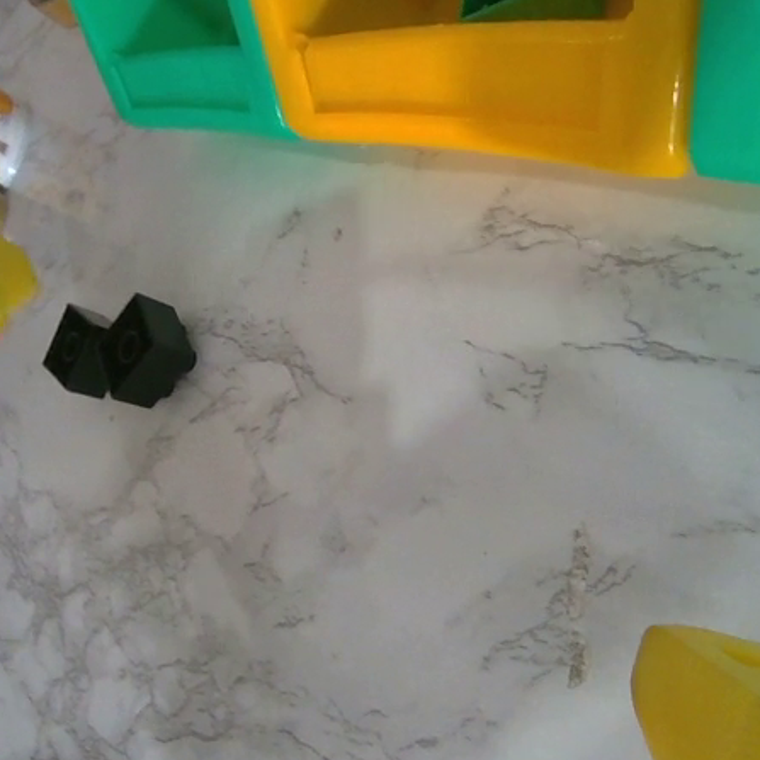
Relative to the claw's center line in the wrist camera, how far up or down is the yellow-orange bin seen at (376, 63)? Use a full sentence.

In the gripper frame, the vertical correction needed to align with the yellow-orange bin is 79 millimetres up.

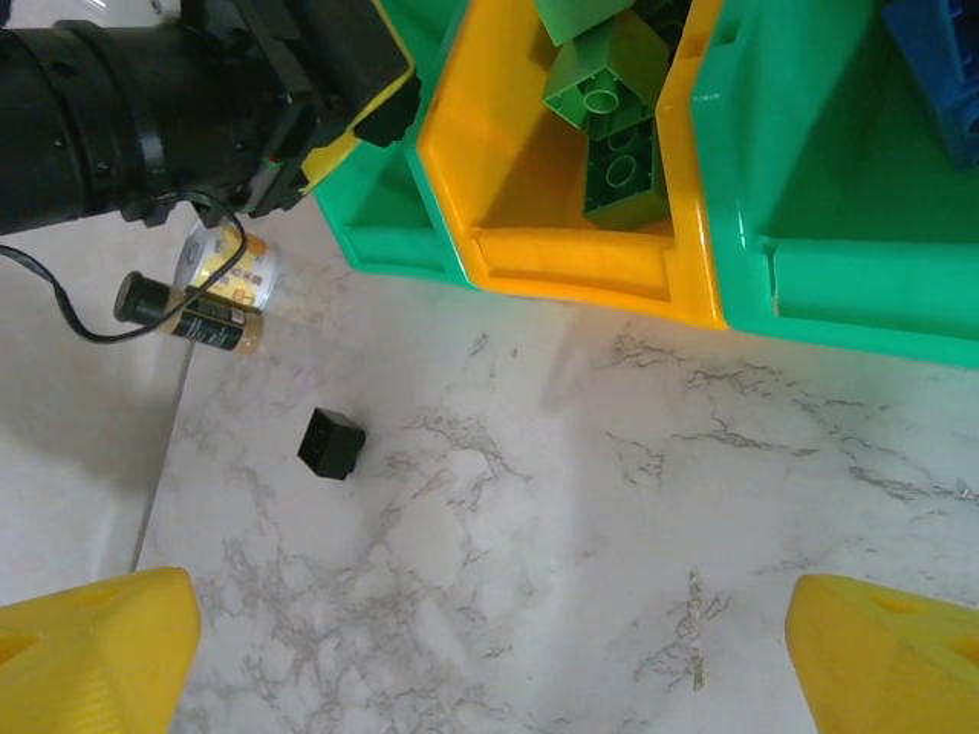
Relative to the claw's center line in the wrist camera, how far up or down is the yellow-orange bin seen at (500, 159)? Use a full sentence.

In the gripper frame, the vertical correction needed to align with the yellow-orange bin is 47 millimetres up.

